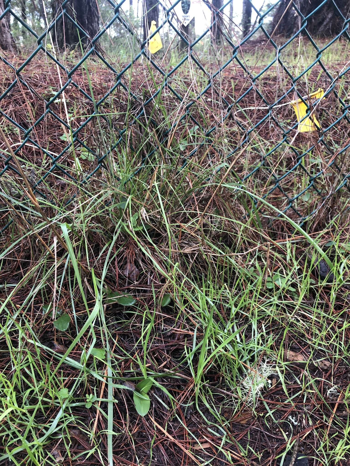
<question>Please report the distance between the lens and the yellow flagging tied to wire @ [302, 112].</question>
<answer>Approx. 73.5 cm</answer>
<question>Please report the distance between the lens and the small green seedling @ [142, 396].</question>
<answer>Approx. 51.3 cm</answer>
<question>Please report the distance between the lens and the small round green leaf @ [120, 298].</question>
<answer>Approx. 58.2 cm</answer>
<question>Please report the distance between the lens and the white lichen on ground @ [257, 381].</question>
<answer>Approx. 53.3 cm</answer>
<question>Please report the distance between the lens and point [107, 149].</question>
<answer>Approx. 62.6 cm</answer>
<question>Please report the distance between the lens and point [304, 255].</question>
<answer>Approx. 68.8 cm</answer>
